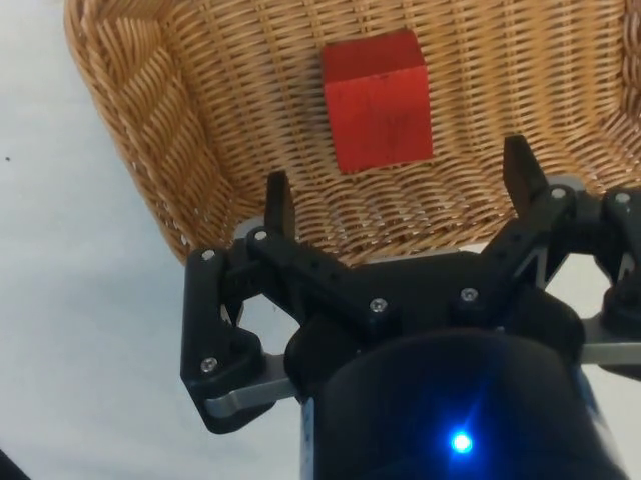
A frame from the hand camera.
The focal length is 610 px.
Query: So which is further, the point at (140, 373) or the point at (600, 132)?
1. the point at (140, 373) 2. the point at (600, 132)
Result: 1
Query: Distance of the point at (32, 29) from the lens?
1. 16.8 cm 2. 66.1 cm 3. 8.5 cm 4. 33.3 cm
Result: 4
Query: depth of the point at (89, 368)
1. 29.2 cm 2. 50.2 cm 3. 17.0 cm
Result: 2
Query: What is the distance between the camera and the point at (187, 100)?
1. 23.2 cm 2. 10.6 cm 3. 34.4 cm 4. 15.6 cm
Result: 3
